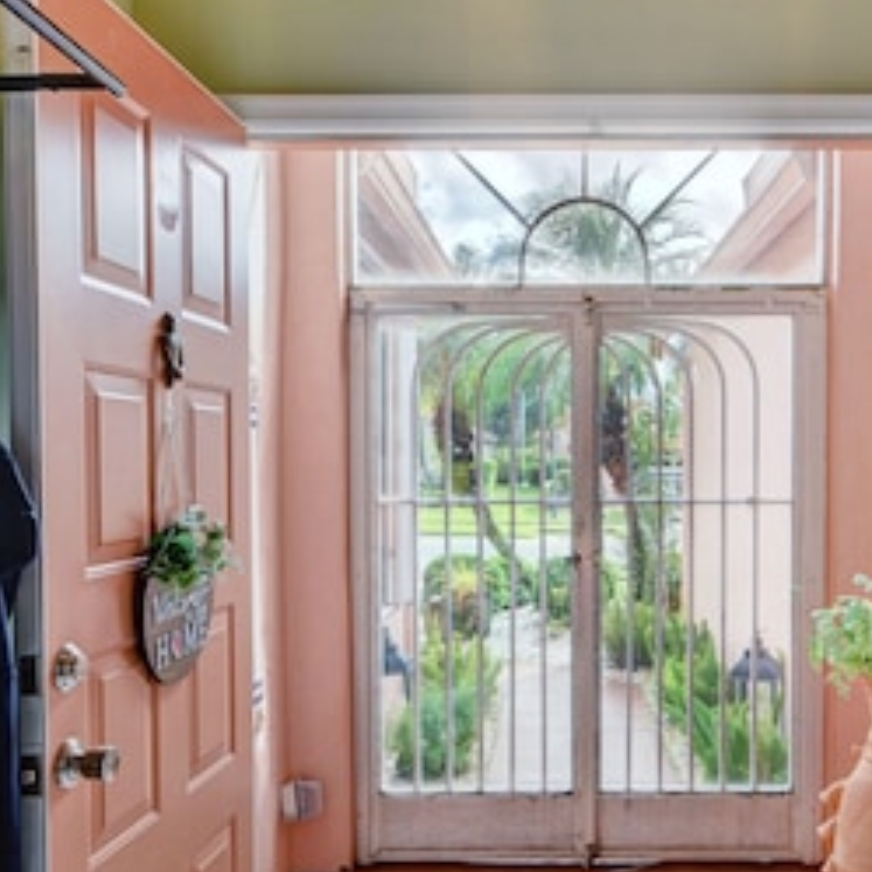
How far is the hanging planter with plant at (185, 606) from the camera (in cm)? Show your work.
Opposite edges: (205, 508), (152, 680)
True size ≈ 31.9 cm
Size in the image = sqrt((205 - 152)^2 + (680 - 508)^2) = 180 px
Focal length ≈ 1060 px
Distance from the camera = focal length * true size / size in the image = 1060 * 31.9 / 180 = 187.9 cm
